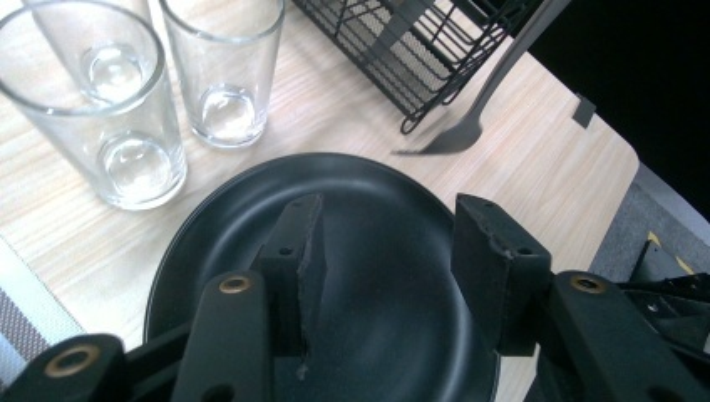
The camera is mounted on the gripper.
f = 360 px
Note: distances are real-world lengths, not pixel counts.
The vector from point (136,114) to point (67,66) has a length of 6 cm.
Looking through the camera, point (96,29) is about 17 cm away.
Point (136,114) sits 16 cm from the camera.
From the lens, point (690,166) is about 116 cm away.
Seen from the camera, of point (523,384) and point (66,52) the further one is point (523,384).
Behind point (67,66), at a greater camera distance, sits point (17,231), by 3 cm.
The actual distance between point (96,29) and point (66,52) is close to 2 cm.
